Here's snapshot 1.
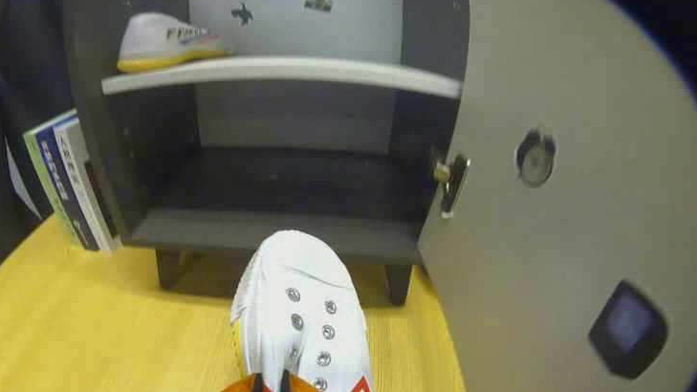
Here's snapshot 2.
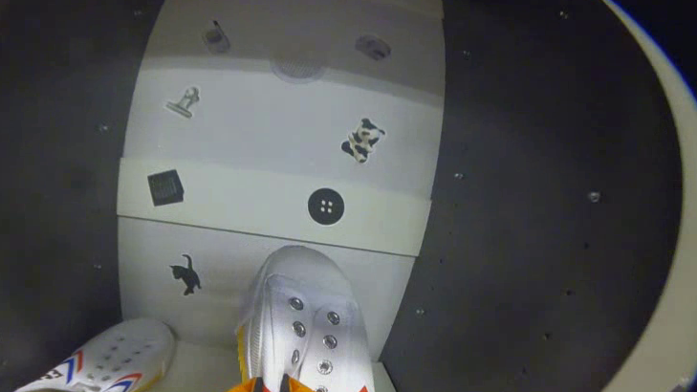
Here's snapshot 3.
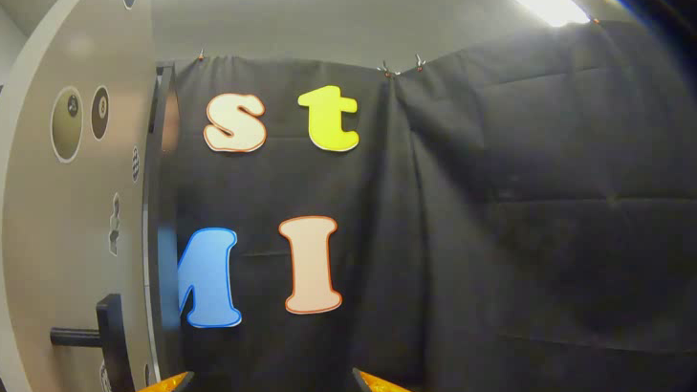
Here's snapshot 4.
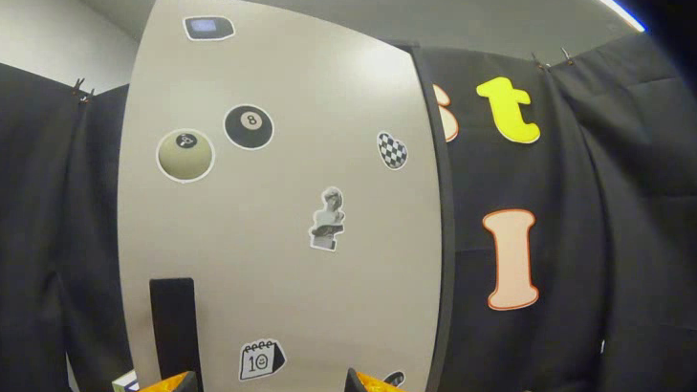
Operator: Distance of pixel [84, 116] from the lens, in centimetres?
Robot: Roughly 84.8 centimetres
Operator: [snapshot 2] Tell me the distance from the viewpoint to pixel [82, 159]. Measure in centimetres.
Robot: Roughly 21.7 centimetres
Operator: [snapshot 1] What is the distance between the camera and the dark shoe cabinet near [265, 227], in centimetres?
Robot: Roughly 34.0 centimetres
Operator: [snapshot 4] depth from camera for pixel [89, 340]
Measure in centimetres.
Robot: Roughly 61.7 centimetres
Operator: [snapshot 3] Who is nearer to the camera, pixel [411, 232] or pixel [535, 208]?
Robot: Pixel [535, 208]
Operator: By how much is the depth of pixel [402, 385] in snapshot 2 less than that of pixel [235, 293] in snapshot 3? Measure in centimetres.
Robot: 50.8 centimetres
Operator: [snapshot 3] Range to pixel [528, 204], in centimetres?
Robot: Roughly 74.7 centimetres
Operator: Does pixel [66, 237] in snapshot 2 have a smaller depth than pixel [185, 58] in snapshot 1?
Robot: Yes
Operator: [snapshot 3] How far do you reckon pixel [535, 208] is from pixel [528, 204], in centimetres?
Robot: Roughly 2.8 centimetres
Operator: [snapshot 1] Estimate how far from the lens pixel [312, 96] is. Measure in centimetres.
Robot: Roughly 50.7 centimetres
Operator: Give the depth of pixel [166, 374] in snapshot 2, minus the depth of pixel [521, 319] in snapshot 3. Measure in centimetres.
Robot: -46.7 centimetres
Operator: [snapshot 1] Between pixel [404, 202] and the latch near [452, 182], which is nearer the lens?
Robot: The latch near [452, 182]
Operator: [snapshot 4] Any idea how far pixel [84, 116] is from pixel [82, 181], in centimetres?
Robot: Roughly 34.3 centimetres
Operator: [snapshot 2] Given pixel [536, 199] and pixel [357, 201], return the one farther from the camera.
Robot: Pixel [357, 201]
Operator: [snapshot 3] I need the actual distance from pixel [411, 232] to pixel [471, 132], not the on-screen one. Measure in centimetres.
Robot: Roughly 41.4 centimetres
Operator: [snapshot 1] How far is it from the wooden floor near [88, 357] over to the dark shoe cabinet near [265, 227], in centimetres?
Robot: Roughly 30.5 centimetres
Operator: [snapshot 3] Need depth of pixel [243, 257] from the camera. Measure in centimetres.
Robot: Roughly 83.8 centimetres
